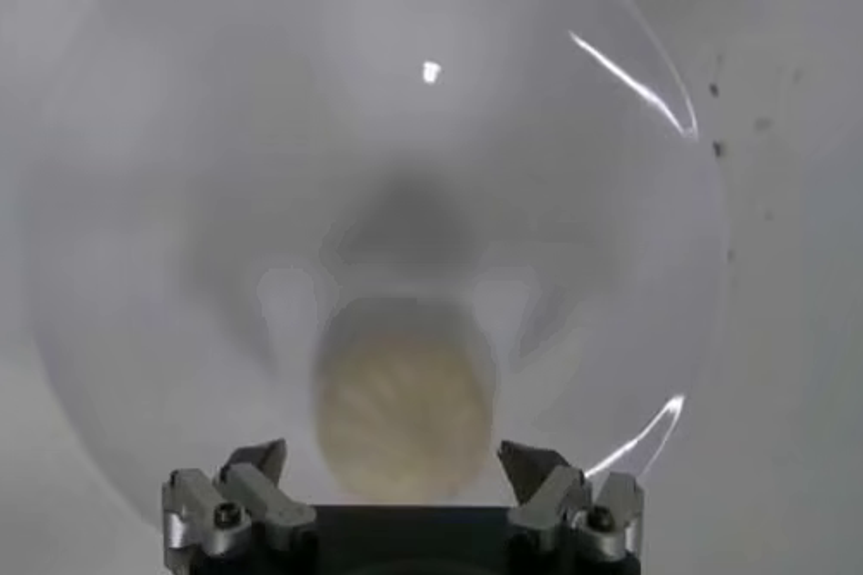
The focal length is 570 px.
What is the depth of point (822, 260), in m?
0.290
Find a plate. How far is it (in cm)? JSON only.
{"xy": [157, 260], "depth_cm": 25.7}
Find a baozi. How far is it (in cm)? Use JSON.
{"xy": [400, 401], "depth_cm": 26.7}
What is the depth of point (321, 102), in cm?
26.1
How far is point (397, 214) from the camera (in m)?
0.268
